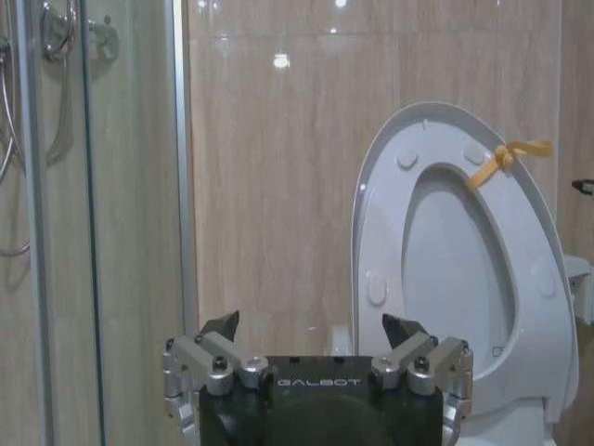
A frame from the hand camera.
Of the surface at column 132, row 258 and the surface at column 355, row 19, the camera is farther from the surface at column 355, row 19.
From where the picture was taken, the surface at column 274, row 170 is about 84.6 cm away.
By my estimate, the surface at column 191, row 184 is 84.3 cm from the camera.
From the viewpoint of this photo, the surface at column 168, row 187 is 78.8 cm away.
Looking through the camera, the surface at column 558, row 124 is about 84.9 cm away.
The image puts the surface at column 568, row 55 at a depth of 82.4 cm.
